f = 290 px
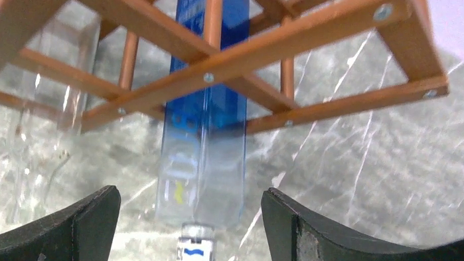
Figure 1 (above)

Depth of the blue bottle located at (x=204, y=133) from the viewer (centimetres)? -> 23.9 centimetres
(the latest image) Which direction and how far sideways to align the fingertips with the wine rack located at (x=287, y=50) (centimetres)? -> Right by 5.4 centimetres
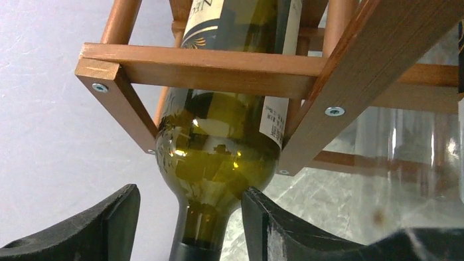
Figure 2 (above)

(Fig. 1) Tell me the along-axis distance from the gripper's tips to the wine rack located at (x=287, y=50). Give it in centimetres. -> 7.1 centimetres
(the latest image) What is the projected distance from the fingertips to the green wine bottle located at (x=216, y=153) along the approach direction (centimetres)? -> 1.5 centimetres
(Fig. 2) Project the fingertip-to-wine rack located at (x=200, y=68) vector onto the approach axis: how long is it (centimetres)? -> 2.5 centimetres
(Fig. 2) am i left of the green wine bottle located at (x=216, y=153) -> Yes
